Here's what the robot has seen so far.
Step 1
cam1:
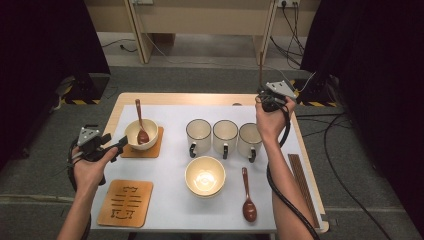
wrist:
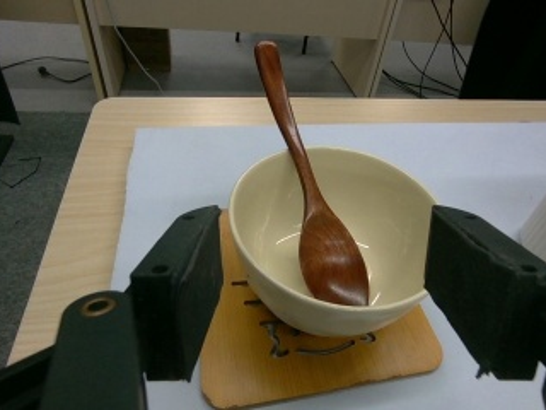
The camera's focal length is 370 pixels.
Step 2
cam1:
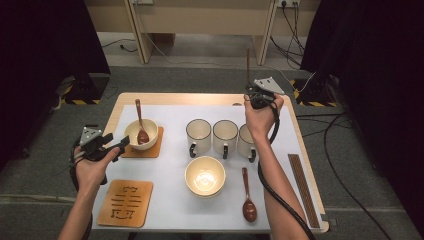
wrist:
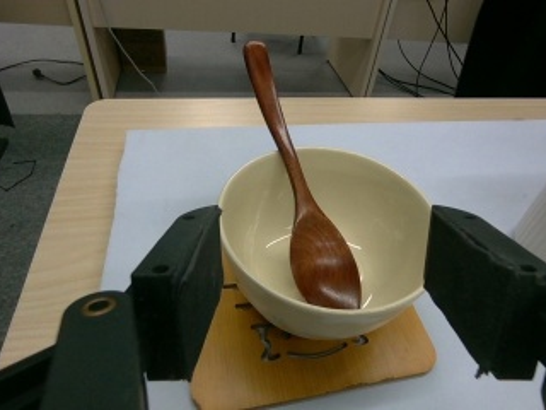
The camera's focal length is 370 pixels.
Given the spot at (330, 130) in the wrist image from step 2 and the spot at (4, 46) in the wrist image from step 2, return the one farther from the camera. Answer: The spot at (4, 46) in the wrist image from step 2.
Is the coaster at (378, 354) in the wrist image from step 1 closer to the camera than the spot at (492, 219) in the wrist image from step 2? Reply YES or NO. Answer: YES.
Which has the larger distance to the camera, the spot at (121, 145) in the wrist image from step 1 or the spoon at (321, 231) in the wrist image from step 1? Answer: The spot at (121, 145) in the wrist image from step 1.
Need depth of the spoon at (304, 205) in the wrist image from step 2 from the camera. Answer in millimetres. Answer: 225 millimeters.
